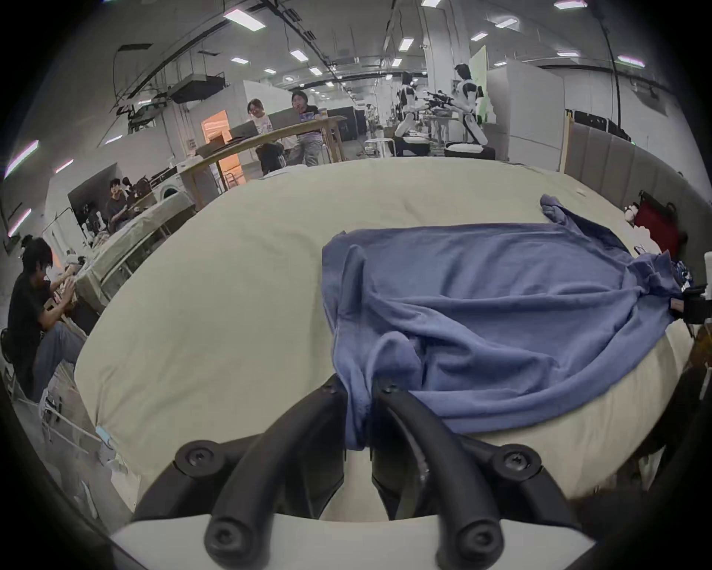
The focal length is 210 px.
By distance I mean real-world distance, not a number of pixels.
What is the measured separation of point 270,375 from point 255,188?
0.90 metres

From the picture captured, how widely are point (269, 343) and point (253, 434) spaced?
0.319 feet

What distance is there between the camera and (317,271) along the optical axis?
28.8 centimetres

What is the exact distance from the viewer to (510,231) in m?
0.25

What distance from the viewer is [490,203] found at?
40.0 cm

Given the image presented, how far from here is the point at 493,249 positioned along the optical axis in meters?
0.22

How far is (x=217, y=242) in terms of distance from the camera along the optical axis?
0.43 m

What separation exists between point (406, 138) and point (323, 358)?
373.7cm

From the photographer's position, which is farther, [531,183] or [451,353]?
[531,183]

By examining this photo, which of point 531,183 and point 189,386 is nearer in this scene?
point 189,386

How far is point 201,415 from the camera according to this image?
0.15 m

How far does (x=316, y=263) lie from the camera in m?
0.30

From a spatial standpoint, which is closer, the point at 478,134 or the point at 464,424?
the point at 464,424

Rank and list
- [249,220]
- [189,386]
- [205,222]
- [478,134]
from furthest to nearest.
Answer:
[478,134], [205,222], [249,220], [189,386]

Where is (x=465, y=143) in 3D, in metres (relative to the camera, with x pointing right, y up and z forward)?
(1.473, 1.923, 2.195)

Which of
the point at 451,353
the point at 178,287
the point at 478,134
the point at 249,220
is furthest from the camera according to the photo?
the point at 478,134

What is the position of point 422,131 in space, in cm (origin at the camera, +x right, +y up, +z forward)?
(112.8, 264.5, 288.8)

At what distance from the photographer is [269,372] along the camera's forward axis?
18.4 centimetres

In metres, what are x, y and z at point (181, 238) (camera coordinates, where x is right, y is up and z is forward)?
(-0.609, 0.165, 0.555)

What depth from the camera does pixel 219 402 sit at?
16.0 cm

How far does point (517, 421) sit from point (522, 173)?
0.97 metres

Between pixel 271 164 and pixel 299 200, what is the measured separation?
2.16m

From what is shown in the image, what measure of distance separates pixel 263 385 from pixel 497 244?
1.010ft
